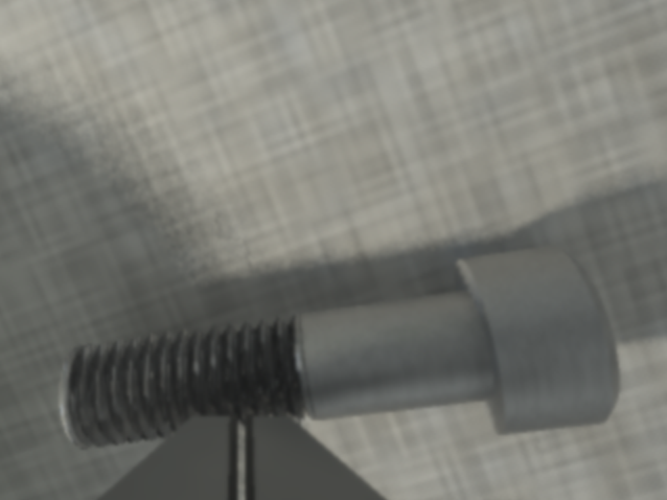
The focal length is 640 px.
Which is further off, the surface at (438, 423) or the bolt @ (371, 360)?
surface at (438, 423)
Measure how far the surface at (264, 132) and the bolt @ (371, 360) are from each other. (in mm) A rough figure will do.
48
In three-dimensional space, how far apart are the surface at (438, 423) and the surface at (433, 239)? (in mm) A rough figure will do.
41
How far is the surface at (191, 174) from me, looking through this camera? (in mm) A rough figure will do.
129
